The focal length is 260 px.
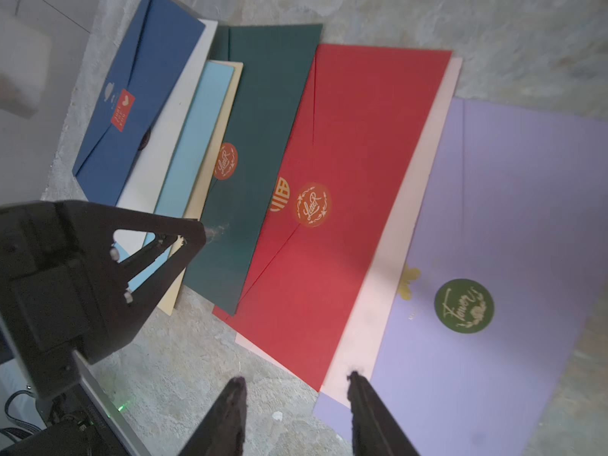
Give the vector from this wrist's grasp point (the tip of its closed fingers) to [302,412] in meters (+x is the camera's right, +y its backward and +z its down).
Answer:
(0.001, -0.097, 0.076)

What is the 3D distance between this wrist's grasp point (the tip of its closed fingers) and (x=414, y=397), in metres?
0.11

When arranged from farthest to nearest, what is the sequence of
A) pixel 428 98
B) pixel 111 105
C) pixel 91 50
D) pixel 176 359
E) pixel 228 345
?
pixel 91 50 → pixel 111 105 → pixel 176 359 → pixel 228 345 → pixel 428 98

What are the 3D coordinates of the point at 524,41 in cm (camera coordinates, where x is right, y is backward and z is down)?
(12.8, -15.8, -10.1)

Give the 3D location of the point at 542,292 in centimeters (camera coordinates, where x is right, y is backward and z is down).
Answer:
(13.2, -14.4, 3.4)

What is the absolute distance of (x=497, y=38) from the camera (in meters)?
0.16

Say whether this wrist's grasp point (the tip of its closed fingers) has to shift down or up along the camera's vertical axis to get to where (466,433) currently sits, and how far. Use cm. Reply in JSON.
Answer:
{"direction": "down", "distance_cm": 6.0}

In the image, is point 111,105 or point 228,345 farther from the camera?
point 111,105

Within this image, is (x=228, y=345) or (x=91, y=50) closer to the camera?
(x=228, y=345)

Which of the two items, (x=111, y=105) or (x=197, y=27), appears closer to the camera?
(x=197, y=27)

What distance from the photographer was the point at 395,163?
179 millimetres

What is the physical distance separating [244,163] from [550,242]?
0.21 metres

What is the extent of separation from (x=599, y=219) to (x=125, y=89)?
400mm

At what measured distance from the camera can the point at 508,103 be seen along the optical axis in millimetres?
158

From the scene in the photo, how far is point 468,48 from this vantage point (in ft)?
0.55

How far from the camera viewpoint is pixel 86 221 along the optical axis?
116 millimetres

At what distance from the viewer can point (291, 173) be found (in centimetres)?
20.8

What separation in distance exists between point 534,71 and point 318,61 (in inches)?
5.40

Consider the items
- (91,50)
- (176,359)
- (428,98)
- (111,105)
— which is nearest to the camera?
(428,98)

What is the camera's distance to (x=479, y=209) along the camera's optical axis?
159 millimetres

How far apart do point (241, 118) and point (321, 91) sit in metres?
0.07

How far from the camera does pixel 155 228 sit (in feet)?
0.49

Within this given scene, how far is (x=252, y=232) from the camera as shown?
217 mm

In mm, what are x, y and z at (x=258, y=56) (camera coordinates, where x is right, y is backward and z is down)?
(-40, -228, -138)

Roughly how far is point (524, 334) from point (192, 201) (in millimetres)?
264

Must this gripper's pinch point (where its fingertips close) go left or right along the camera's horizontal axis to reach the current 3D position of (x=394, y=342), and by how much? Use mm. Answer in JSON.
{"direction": "right", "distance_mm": 63}

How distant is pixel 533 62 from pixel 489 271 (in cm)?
11.5
